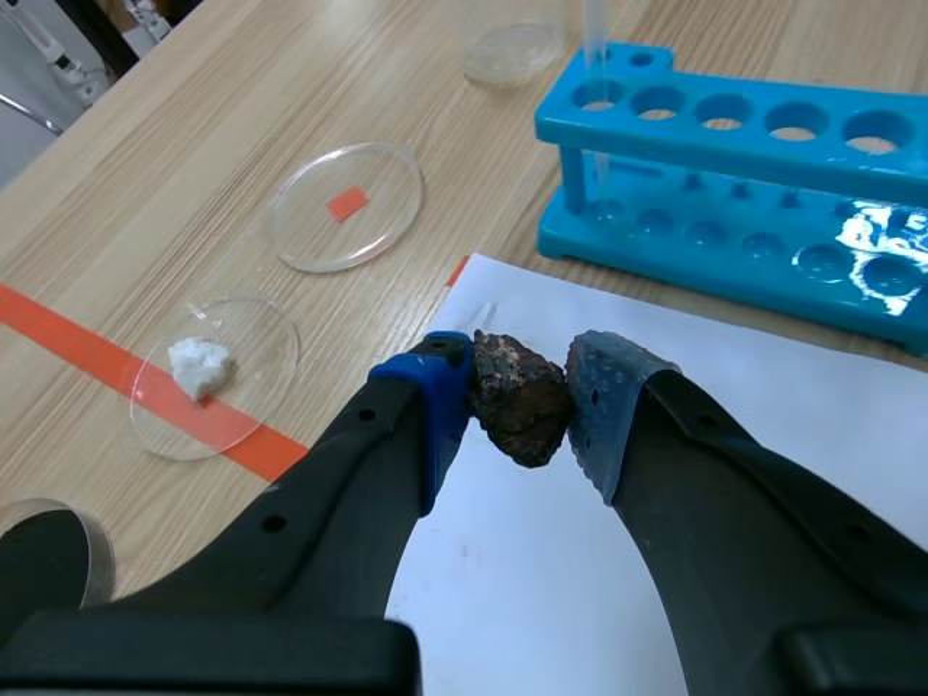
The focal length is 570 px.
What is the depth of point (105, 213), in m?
0.37
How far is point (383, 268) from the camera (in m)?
0.29
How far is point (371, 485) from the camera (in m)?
0.09
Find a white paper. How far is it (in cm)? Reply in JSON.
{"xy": [783, 392], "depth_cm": 20.4}
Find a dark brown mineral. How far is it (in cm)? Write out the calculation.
Location: (521, 399)
Opposite edges: (474, 375), (564, 431)
Size in the image = sqrt((564 - 474)^2 + (431 - 375)^2) = 106 px
Actual size: about 2.6 cm
Depth = focal length * actual size / size in the image = 570 * 2.6 / 106 = 14.0 cm
